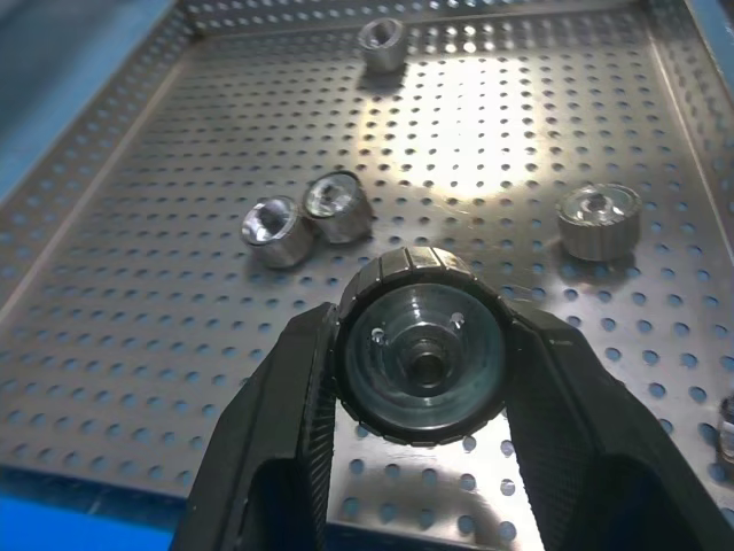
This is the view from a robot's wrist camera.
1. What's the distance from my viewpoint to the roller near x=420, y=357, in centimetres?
around 8.9 centimetres
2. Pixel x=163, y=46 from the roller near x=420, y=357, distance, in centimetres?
around 42.8 centimetres
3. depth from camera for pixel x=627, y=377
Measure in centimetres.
around 18.1 centimetres
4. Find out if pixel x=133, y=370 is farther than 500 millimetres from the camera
nope
